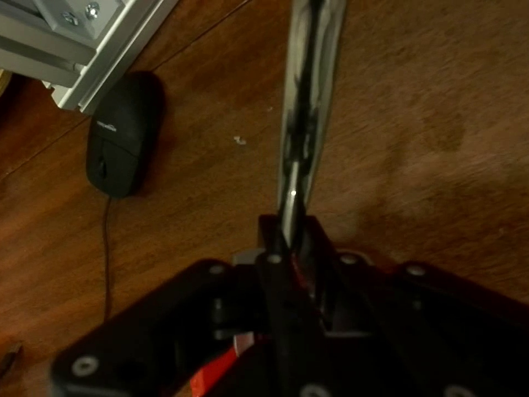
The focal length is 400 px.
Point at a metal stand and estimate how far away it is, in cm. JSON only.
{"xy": [66, 42], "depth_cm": 28.9}
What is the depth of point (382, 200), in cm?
25.0
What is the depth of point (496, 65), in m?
0.22
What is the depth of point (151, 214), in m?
0.34
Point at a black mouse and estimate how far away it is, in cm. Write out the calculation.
Pixel: (124, 127)
Opposite edges: (107, 194), (139, 71)
Size in pixels = √((139 − 107)² + (194 − 71)²) = 127 px
True size ≈ 10.3 cm
Distance = focal length × true size ÷ size in pixels = 400 × 10.3 ÷ 127 = 32.4 cm
